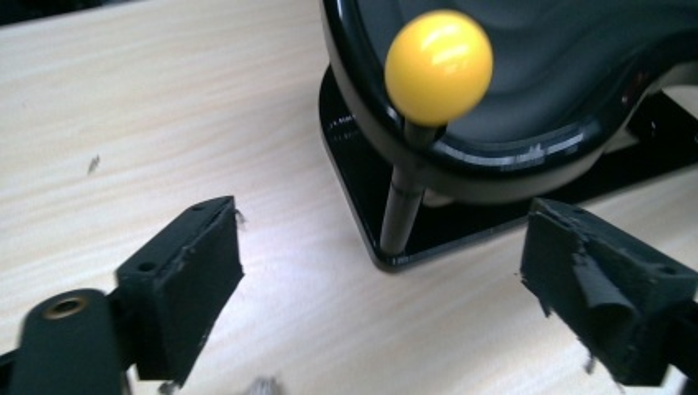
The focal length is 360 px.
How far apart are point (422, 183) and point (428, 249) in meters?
0.084

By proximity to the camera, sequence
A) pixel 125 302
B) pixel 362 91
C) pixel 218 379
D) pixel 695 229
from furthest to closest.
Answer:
pixel 695 229 > pixel 218 379 > pixel 362 91 > pixel 125 302

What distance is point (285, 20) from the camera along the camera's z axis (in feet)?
1.177

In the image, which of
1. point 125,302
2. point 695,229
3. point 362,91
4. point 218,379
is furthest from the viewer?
point 695,229

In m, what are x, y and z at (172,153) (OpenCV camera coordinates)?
(-0.131, -0.033, 0.264)

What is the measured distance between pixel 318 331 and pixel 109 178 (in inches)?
7.27

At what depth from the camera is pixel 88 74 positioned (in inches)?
12.30

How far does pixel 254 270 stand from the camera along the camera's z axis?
0.215m

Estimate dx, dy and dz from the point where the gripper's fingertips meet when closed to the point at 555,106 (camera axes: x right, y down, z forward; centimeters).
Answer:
(7.6, -4.6, 3.4)

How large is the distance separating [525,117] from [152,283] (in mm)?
145

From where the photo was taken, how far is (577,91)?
0.489ft

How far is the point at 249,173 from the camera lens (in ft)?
0.834

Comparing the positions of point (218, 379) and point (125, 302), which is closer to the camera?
point (125, 302)

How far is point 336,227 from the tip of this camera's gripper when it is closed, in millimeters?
119

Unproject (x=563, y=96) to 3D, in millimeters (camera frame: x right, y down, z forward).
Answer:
(91, -43, 149)

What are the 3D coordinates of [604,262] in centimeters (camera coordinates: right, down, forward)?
(5.2, 1.3, 7.1)

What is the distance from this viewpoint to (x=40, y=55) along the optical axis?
32.7 cm

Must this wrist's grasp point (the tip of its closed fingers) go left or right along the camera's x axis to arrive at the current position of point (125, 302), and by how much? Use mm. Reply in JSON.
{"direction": "left", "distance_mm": 49}

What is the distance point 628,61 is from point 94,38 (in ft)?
1.381

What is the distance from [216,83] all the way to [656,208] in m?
0.345

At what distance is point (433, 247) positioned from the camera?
0.216 meters

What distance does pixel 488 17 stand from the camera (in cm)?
17.3

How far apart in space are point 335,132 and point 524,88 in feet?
0.453

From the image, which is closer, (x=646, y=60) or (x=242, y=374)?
(x=646, y=60)

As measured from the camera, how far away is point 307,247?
0.733ft

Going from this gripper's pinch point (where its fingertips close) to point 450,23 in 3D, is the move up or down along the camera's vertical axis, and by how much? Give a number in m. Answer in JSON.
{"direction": "up", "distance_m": 0.057}

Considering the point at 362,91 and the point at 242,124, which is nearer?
the point at 362,91
